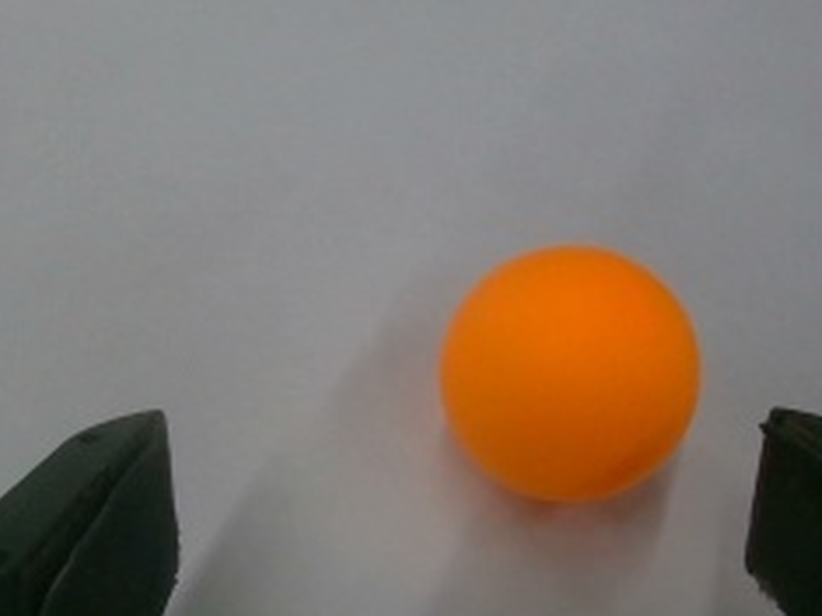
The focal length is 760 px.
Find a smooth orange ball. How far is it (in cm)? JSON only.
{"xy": [571, 344], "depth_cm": 10.4}
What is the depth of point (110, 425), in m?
0.090
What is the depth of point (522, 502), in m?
0.132
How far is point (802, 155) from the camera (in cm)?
20.1
